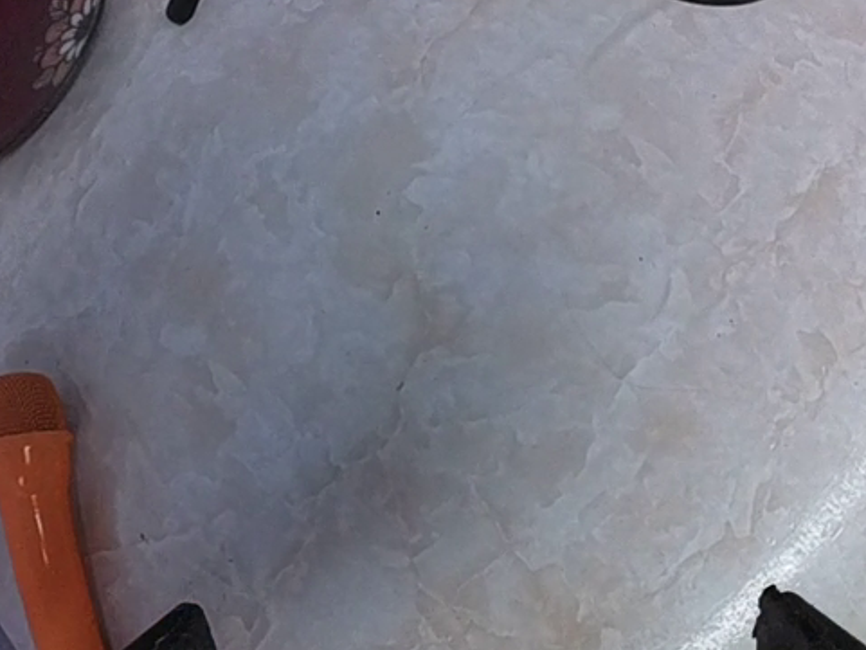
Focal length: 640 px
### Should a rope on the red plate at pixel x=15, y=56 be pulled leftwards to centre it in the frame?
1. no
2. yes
1.

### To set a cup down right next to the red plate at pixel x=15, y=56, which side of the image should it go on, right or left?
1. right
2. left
2.

